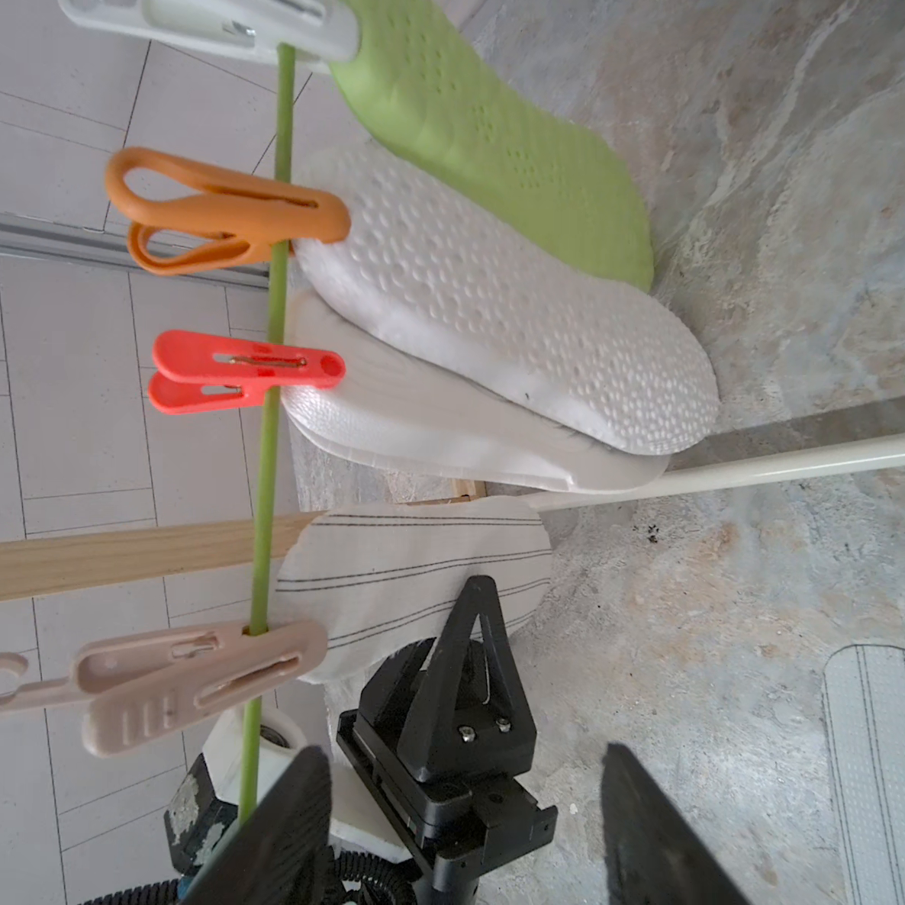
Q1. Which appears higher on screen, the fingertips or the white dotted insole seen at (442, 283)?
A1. The white dotted insole seen at (442, 283)

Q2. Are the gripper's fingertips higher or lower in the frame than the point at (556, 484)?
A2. Lower

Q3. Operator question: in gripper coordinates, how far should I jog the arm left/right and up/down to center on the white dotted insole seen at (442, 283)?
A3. 0.006 m left, 0.067 m up

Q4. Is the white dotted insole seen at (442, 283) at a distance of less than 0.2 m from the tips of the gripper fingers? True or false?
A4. True

